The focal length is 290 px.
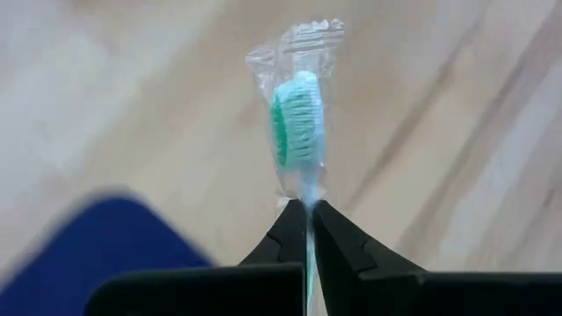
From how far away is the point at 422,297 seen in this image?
1.45 inches

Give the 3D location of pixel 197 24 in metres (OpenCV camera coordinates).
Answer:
(-0.071, -0.113, 0.233)

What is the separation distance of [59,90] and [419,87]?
285mm

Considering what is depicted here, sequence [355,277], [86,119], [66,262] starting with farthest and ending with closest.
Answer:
[86,119]
[66,262]
[355,277]

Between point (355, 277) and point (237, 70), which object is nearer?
point (355, 277)

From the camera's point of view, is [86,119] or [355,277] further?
[86,119]

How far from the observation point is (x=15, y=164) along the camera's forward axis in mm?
214

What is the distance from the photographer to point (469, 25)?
230mm

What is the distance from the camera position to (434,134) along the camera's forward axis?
0.704 feet

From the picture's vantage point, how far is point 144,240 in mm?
201

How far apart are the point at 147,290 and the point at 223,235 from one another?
173mm

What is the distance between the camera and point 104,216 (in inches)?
8.08

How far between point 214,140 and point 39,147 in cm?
13.5

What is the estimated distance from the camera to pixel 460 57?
0.23 meters

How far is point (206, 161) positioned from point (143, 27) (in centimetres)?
12.7

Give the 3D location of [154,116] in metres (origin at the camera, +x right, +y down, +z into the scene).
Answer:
(-0.099, -0.034, 0.219)

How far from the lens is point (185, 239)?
202 millimetres

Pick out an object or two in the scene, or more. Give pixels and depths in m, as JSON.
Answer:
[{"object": "wrapped toothbrush", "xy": [299, 132], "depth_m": 0.110}]
